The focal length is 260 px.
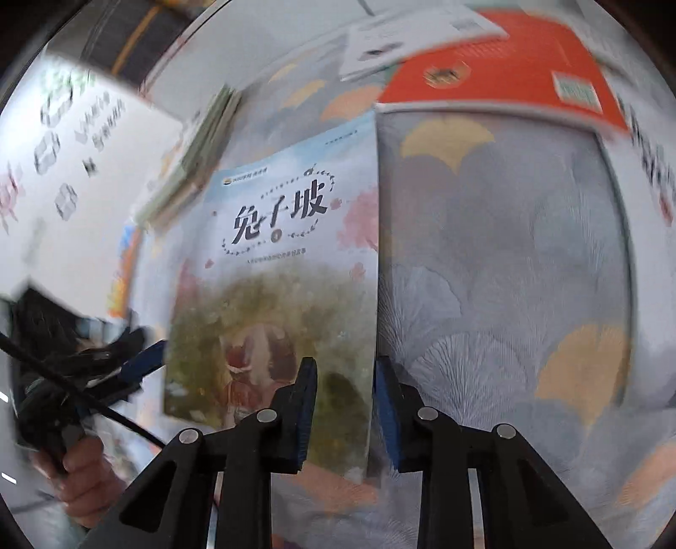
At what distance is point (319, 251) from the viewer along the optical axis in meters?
0.14

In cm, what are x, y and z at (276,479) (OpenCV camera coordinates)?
(-3.6, 10.7, 12.3)

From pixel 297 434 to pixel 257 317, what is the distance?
9.1 centimetres

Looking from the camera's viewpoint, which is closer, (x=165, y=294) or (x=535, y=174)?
(x=535, y=174)

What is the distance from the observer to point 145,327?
0.26m

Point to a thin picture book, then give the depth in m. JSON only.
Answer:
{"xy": [275, 253], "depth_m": 0.154}

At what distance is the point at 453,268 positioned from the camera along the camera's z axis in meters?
0.10

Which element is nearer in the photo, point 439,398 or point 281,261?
point 439,398

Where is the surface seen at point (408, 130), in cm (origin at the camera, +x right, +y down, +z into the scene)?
(3.9, -9.4, 12.1)

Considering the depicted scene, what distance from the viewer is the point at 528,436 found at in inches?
2.76

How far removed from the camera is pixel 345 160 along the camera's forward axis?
0.465ft

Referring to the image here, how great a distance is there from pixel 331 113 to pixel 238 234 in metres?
0.12

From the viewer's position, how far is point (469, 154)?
0.334 ft

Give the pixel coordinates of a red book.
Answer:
(499,71)

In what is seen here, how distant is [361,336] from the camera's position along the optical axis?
116 mm

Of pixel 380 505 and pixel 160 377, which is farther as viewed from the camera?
pixel 160 377

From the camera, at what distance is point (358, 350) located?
0.380ft

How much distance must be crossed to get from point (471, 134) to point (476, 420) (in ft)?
0.44

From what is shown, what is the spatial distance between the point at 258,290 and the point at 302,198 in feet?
0.21
